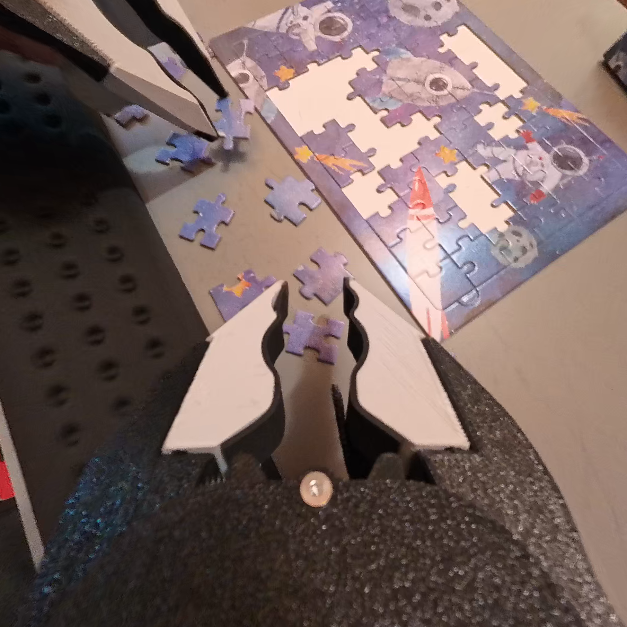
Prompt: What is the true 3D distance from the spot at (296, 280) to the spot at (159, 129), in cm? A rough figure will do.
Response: My estimate is 16 cm.

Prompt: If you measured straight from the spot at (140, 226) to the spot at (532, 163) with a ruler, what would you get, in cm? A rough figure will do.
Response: Roughly 28 cm.

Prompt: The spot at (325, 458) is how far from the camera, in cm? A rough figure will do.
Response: Roughly 16 cm from the viewpoint.

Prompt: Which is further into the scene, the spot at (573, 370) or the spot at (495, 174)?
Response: The spot at (495, 174), I'd say.

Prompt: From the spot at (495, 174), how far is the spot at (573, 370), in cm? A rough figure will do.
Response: That's roughly 15 cm.

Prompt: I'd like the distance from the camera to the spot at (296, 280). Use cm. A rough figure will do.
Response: Depth: 19 cm.

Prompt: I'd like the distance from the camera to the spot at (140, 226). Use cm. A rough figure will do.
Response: Its depth is about 18 cm.

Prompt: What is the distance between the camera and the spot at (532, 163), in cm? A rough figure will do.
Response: Around 21 cm.

